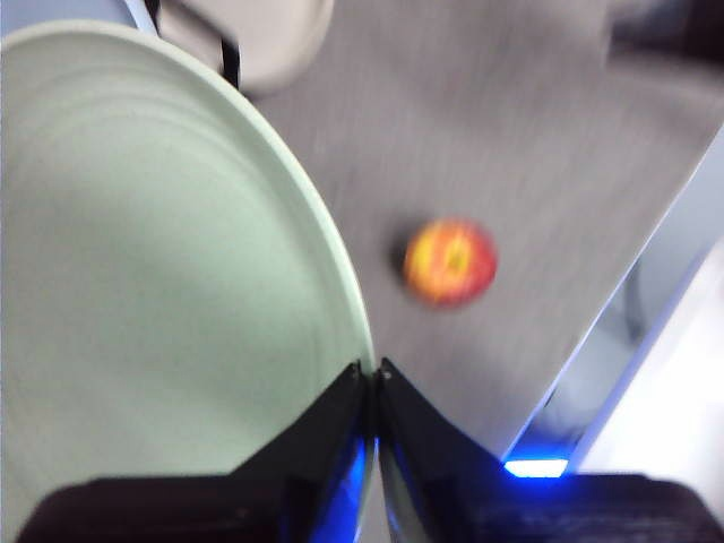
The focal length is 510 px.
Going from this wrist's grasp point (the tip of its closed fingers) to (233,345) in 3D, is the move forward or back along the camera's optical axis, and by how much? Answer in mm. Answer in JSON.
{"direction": "forward", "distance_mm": 25}

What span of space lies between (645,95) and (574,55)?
0.083 meters

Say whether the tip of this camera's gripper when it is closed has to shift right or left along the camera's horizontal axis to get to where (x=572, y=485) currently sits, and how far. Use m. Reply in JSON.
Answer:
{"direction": "right", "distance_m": 0.022}

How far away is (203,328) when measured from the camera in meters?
0.160

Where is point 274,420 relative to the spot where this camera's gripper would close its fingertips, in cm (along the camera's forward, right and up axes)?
(2.5, -2.9, -1.9)

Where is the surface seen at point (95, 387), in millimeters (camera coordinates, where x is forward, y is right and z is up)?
(180, -96, -40)

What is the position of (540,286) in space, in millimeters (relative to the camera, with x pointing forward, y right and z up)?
(456, 150, -13)

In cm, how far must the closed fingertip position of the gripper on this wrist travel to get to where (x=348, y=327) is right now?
1.4

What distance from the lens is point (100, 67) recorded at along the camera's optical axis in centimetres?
13.7

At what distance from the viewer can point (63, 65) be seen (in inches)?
5.47

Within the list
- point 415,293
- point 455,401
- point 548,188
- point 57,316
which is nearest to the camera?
point 57,316

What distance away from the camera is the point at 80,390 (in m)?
0.181

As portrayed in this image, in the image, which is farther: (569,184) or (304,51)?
(569,184)

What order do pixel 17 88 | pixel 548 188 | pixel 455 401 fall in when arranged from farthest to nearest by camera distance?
1. pixel 548 188
2. pixel 455 401
3. pixel 17 88

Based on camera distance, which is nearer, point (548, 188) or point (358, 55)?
point (548, 188)

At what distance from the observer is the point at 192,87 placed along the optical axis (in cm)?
13.2

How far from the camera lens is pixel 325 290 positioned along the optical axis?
0.141m

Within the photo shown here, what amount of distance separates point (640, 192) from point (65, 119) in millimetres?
485

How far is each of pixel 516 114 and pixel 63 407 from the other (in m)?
0.445

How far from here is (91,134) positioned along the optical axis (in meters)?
0.151

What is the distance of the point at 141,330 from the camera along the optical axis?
16.8 centimetres

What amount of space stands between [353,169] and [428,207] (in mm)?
78

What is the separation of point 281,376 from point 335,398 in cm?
5.2

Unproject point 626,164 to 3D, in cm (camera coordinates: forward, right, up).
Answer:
(49.5, 24.5, 10.3)

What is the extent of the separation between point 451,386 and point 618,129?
30.2 cm

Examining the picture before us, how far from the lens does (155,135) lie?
0.476 feet

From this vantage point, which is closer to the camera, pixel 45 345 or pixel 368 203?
pixel 45 345
